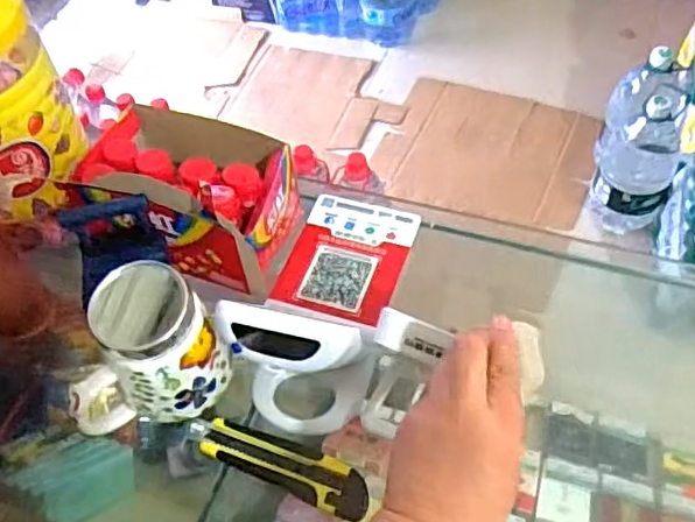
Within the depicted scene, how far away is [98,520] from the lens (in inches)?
26.54

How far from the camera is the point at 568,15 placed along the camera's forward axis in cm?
207.3

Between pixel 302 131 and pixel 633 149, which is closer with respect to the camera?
pixel 633 149

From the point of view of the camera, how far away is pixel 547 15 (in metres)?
2.10

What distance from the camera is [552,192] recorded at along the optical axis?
1884 millimetres

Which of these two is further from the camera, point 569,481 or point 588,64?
point 588,64

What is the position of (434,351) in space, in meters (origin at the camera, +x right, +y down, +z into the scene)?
(0.058, 0.060, 0.464)

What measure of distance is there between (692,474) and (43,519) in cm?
67.2

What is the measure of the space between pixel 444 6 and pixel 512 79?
372 millimetres

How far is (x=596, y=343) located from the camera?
159.7 cm

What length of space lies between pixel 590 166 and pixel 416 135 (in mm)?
476

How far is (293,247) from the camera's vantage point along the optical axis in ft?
2.26

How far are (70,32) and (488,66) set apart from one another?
1.33 meters

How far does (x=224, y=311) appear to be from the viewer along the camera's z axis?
1.610ft

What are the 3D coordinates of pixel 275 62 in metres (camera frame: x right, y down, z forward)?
(-0.212, -0.586, 2.047)

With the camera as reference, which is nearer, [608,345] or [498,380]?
[498,380]

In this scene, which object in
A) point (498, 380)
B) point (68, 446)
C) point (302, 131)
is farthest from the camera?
point (302, 131)

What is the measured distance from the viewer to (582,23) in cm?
204.3

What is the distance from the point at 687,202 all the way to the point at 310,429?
1211 mm

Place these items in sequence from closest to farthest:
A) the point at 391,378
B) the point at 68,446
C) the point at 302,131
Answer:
the point at 391,378
the point at 68,446
the point at 302,131

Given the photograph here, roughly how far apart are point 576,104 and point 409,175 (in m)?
0.53

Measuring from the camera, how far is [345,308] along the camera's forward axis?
25.15 inches

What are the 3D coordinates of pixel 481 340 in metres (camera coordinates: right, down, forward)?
(0.078, 0.047, 0.406)
